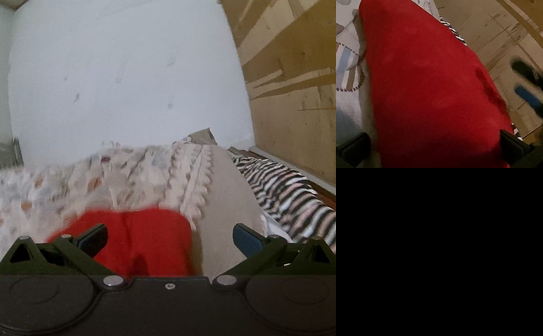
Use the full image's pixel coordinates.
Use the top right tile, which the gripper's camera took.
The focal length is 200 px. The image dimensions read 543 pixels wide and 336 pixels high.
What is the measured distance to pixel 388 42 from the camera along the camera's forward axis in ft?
0.630

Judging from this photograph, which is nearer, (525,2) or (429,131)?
(429,131)

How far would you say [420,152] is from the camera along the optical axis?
0.429 feet

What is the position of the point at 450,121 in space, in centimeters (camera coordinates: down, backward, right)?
(2.7, -13.8, 0.8)

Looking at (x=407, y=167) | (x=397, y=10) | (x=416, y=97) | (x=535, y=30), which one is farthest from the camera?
(x=535, y=30)

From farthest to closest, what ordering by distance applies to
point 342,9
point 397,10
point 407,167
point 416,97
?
point 342,9, point 397,10, point 416,97, point 407,167

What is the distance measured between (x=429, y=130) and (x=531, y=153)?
0.242 ft

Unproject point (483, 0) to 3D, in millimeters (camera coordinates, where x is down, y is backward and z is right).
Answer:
(-477, -1014, 256)

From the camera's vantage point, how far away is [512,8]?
2.907 ft

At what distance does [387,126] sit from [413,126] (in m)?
0.023

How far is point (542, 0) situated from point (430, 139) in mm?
943

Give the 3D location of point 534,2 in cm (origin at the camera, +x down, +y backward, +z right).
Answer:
(-40.3, -81.2, 47.0)

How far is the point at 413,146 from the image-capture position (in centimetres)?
13.3

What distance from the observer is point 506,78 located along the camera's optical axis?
0.824 m

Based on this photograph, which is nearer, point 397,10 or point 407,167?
point 407,167

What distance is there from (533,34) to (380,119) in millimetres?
831

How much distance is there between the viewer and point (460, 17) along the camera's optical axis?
3.599 ft

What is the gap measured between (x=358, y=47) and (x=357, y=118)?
10.1 centimetres

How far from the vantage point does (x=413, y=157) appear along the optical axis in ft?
0.428

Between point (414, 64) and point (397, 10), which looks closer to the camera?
point (414, 64)

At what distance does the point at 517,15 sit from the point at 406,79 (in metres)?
0.876

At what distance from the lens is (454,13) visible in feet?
3.713

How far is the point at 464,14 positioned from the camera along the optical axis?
1.079 meters
